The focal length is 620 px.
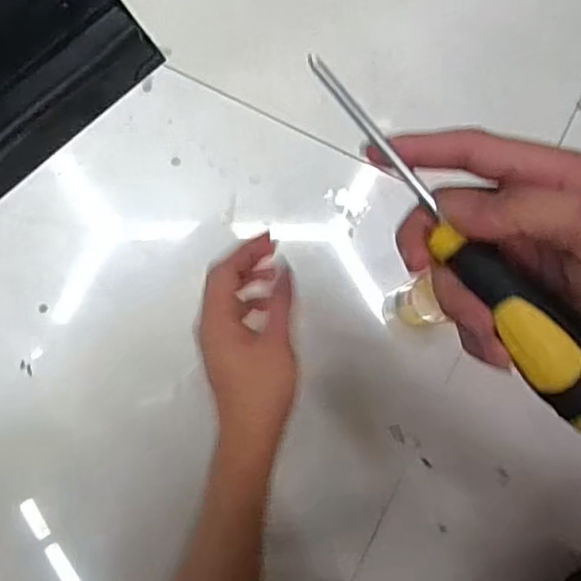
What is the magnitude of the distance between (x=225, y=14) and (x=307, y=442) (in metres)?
0.494

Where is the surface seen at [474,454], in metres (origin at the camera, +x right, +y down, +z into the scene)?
(0.186, 0.166, 0.657)

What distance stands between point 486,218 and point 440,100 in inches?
19.33

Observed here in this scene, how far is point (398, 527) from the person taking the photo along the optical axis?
2.130 feet

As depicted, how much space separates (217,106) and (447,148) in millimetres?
452

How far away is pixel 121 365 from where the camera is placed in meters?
0.679

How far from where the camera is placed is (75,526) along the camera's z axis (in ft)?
2.146

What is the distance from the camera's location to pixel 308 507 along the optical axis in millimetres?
654

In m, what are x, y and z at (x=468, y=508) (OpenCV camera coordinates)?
(0.178, 0.219, 0.653)

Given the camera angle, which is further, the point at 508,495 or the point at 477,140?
the point at 508,495

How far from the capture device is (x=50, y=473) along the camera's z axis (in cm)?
65.7

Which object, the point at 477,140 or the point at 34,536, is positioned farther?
the point at 34,536

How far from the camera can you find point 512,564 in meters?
0.645

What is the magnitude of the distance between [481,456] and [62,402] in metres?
0.446

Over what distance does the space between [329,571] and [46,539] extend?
29.4 centimetres

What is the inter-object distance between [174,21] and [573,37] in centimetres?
45.6

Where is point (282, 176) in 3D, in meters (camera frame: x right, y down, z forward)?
(-0.011, -0.126, 0.669)

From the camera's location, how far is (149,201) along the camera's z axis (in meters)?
0.679

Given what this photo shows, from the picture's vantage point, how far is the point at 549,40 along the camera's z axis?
27.75 inches

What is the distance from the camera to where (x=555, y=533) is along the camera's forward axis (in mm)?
642
